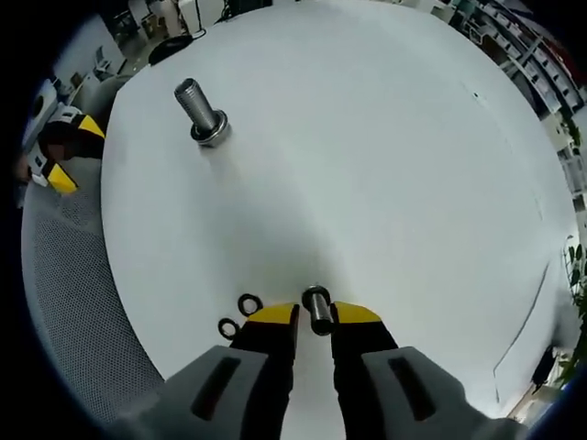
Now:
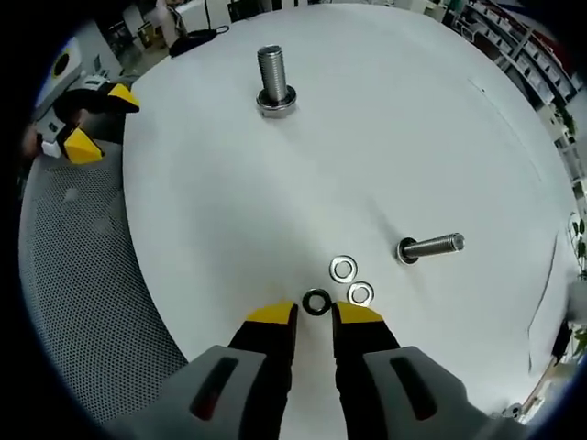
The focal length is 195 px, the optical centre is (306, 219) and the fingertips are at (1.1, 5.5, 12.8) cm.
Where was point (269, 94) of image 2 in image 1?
[199, 125]
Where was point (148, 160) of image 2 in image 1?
[119, 182]
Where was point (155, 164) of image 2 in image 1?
[123, 187]
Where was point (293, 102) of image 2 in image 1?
[223, 129]
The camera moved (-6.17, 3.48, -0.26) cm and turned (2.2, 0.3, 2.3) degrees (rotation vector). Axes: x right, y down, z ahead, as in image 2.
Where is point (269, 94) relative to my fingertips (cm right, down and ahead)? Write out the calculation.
Match in image 1: (199, 125)
Lens distortion: too large to triangulate
Depth ≈ 13.8 cm
Right of the camera ≈ -3.1 cm
Down from the camera ≈ -10.5 cm
From the fingertips = (right, down, depth) − fingertips = (-3.1, -10.5, 13.8) − (1.1, 5.5, 12.8) = (-4.2, -16.0, 1.0) cm
If I closed now, would that point be between the fingertips? no
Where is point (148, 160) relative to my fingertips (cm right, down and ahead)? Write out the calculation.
Match in image 1: (119, 182)
Lens distortion: too large to triangulate
Depth ≈ 15.6 cm
Right of the camera ≈ -17.7 cm
Down from the camera ≈ -6.5 cm
From the fingertips = (right, down, depth) − fingertips = (-17.7, -6.5, 15.6) − (1.1, 5.5, 12.8) = (-18.8, -12.0, 2.8) cm
If I closed now, would that point be between the fingertips? no
